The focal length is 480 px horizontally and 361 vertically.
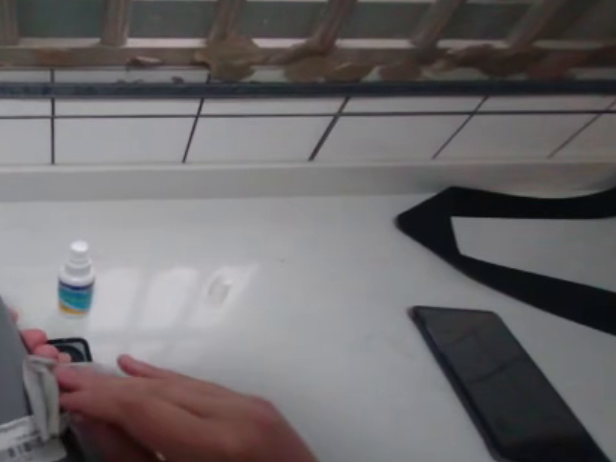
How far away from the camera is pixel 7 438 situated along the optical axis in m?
0.200

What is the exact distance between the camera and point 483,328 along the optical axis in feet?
1.767

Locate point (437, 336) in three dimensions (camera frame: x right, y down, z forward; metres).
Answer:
(0.097, 0.122, 0.514)

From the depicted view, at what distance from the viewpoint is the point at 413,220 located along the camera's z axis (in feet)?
2.102

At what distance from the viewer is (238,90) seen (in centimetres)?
48.8

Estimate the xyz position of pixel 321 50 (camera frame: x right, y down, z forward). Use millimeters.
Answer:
(9, -226, 503)

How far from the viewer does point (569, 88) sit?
0.669 m

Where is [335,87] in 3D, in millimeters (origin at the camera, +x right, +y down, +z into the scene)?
(22, -192, 542)

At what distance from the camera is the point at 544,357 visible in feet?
1.732

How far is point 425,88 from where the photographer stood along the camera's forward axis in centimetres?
58.6

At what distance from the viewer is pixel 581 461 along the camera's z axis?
0.447m

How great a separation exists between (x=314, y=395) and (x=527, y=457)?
0.133m

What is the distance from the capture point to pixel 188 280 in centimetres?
47.5
